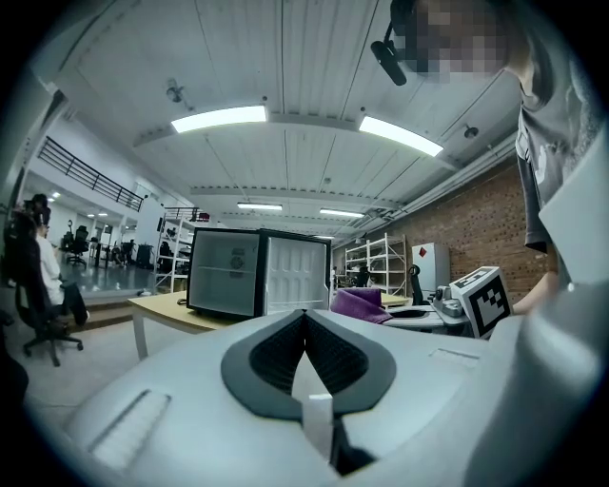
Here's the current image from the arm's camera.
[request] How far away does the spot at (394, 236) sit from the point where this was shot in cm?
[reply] around 386cm
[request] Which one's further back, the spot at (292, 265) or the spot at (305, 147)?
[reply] the spot at (305, 147)
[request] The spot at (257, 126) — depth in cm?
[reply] around 161cm
